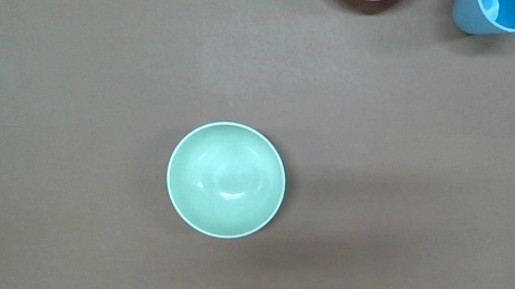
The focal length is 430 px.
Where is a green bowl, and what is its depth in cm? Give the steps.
Pixel: (227, 172)
Edge pixels: (167, 180), (284, 180)
Size in the image = 284 − 167 = 117 px
Real size ≈ 13.7 cm
Depth = focal length × real size ÷ size in the image = 430 × 13.7 ÷ 117 = 50.4 cm
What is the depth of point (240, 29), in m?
0.517
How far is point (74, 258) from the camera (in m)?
0.567
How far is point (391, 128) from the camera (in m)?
0.536
